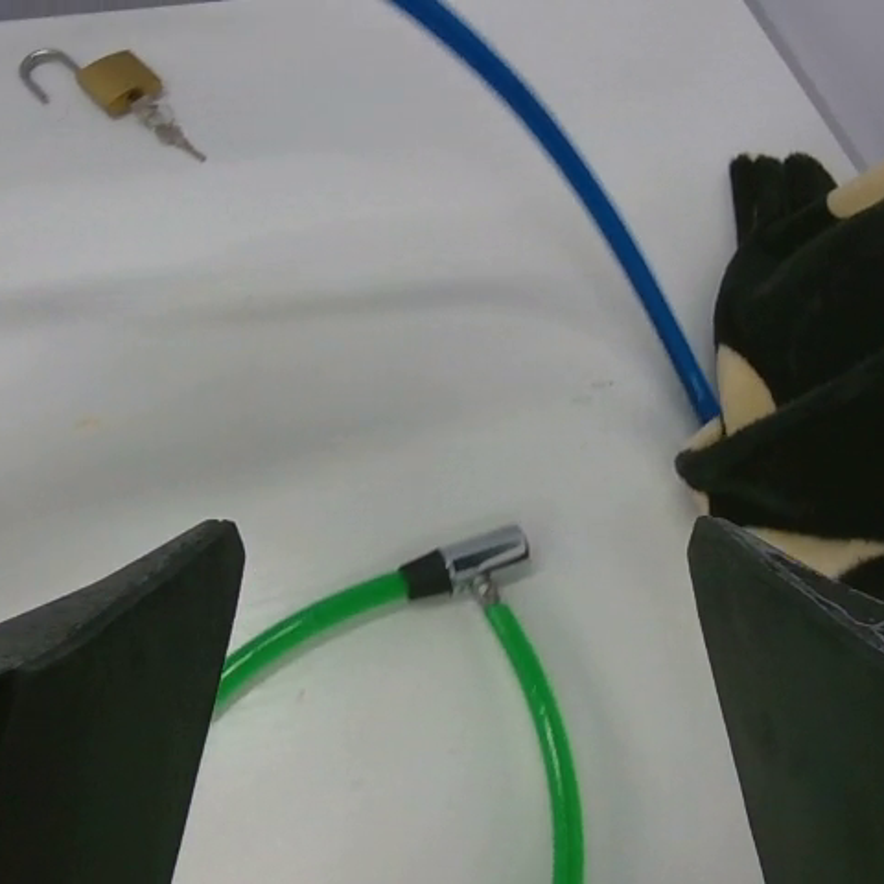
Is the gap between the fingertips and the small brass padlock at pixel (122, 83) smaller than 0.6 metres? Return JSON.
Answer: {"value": true}
